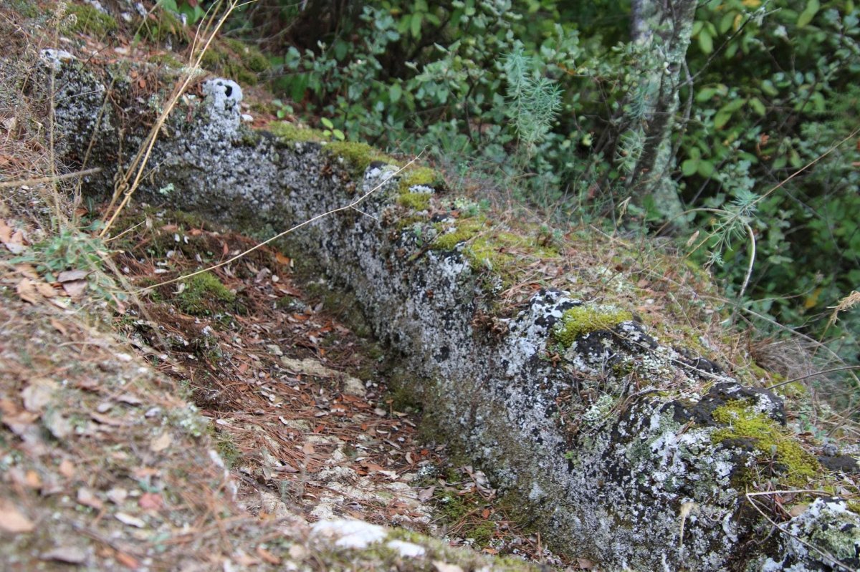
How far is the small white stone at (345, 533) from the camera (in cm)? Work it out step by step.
Opposite edges: (312, 531), (387, 536)
Physical size ≈ 25.8 cm
Size in the image = √((387 − 312)² + (536 − 531)²) = 75 px
Focal length ≈ 570 px
Distance from the camera = focal length × physical size ÷ size in the image = 570 × 25.8 ÷ 75 = 196.1 cm
